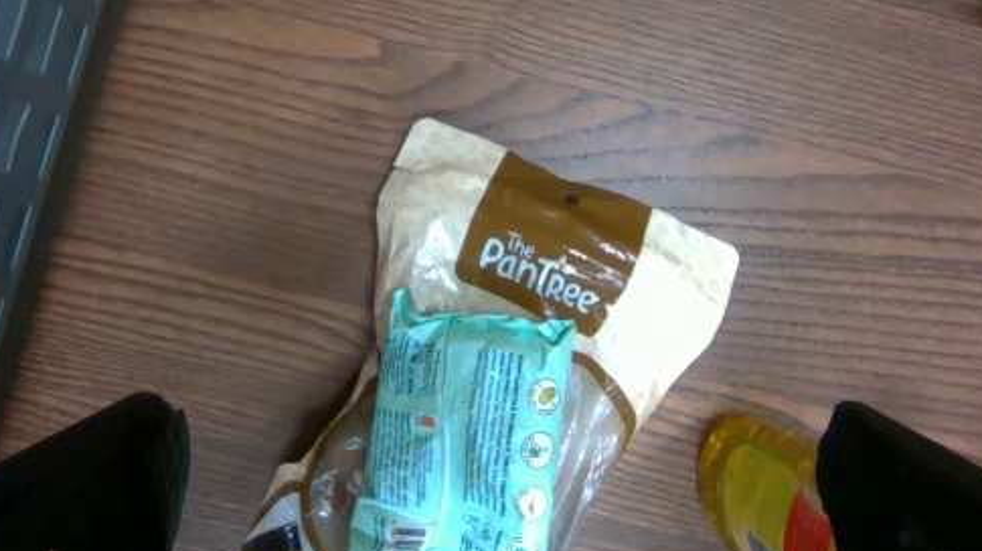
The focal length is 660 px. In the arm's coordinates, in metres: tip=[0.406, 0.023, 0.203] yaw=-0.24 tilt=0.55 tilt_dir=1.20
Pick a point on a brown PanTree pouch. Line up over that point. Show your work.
Brown PanTree pouch: at (505, 240)
Spot straight below the gripper: (456, 325)
Gap right in the picture ~ 0.020 m
Gap up in the picture ~ 0.033 m
Picture right, in the arm's axes = (cos(yaw), sin(yaw)) = (cos(-0.24), sin(-0.24)) = (0.971, -0.238)
Picture up, in the arm's axes = (-sin(yaw), cos(yaw)) = (0.238, 0.971)
Move = gap right * picture right + gap up * picture up = 0.020 * (0.971, -0.238) + 0.033 * (0.238, 0.971) = (0.027, 0.027) m
Goal = tip + move = (0.406, 0.023) + (0.027, 0.027) = (0.433, 0.050) m
Distance to move = sqrt(0.027**2 + 0.027**2) = 0.038 m
Already lined up (within 0.02 m)? 0.038 >= 0.02, so no
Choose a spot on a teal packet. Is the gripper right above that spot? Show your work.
Teal packet: at (464, 448)
Spot straight below the gripper: (456, 325)
Gap right in the picture ~ 0.004 m
Gap up in the picture ~ -0.044 m
Picture right, in the arm's axes = (cos(yaw), sin(yaw)) = (cos(-0.24), sin(-0.24)) = (0.971, -0.238)
Picture up, in the arm's axes = (-sin(yaw), cos(yaw)) = (0.238, 0.971)
Move = gap right * picture right + gap up * picture up = 0.004 * (0.971, -0.238) + (-0.044) * (0.238, 0.971) = (-0.007, -0.044) m
Goal = tip + move = (0.406, 0.023) + (-0.007, -0.044) = (0.399, -0.021) m
Distance to move = sqrt((-0.007)**2 + (-0.044)**2) = 0.045 m
Lined up (within 0.02 m)? 0.045 >= 0.02, so no
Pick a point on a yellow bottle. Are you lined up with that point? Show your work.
Yellow bottle: at (758, 489)
Spot straight below the gripper: (456, 325)
Gap right in the picture ~ 0.120 m
Gap up in the picture ~ -0.064 m
Picture right, in the arm's axes = (cos(yaw), sin(yaw)) = (cos(-0.24), sin(-0.24)) = (0.971, -0.238)
Picture up, in the arm's axes = (-sin(yaw), cos(yaw)) = (0.238, 0.971)
Move = gap right * picture right + gap up * picture up = 0.120 * (0.971, -0.238) + (-0.064) * (0.238, 0.971) = (0.101, -0.091) m
Goal = tip + move = (0.406, 0.023) + (0.101, -0.091) = (0.507, -0.068) m
Distance to move = sqrt(0.101**2 + (-0.091)**2) = 0.136 m
Lined up (within 0.02 m)? 0.136 >= 0.02, so no
